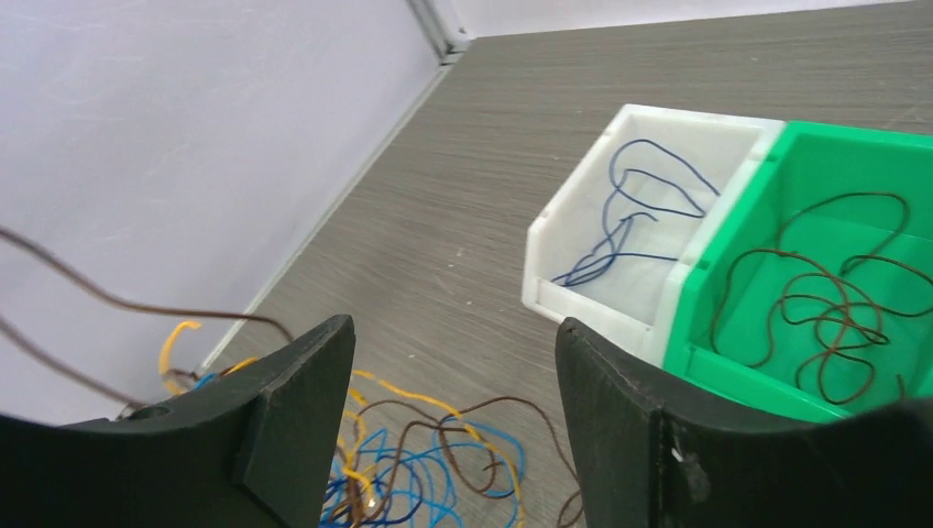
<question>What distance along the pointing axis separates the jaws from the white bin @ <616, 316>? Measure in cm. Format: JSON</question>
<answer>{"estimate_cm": 10.2}</answer>
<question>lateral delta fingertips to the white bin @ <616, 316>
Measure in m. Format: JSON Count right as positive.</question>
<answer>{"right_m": 0.110}</answer>
